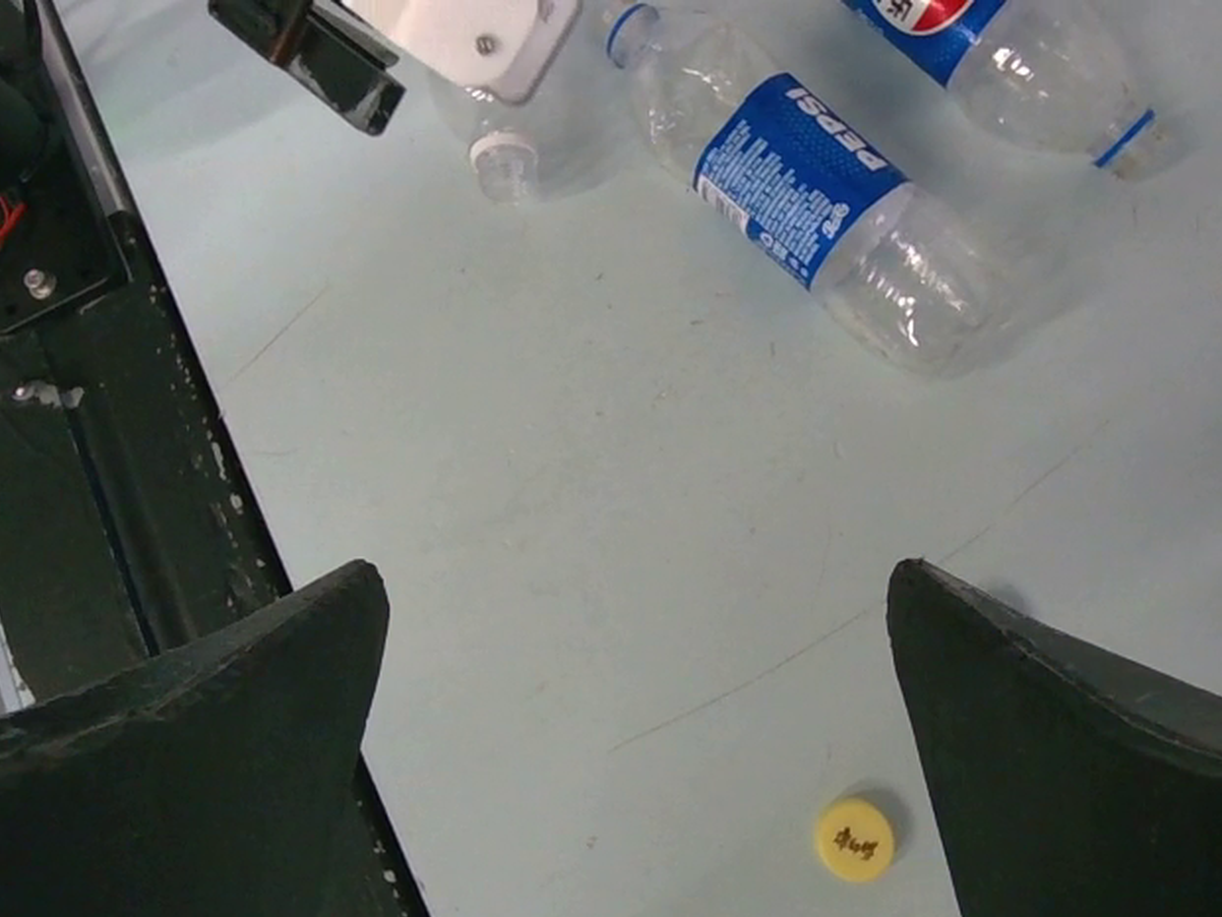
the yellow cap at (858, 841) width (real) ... 3.2cm
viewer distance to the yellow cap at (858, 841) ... 32.5cm
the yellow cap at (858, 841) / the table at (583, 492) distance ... 18.0cm
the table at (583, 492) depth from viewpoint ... 37.9cm
